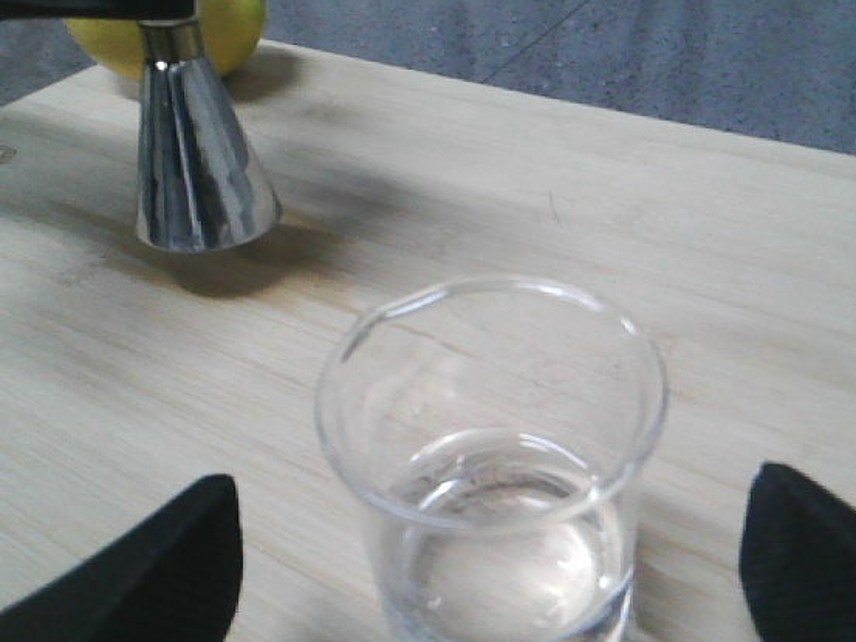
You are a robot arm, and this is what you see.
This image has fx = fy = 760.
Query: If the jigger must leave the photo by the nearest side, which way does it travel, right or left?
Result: Left.
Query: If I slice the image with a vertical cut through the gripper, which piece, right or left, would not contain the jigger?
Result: Right.
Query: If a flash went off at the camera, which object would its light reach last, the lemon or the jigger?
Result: The lemon.
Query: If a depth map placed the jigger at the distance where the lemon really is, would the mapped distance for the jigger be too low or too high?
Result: Too high.
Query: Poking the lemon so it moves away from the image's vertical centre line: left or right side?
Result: Right.
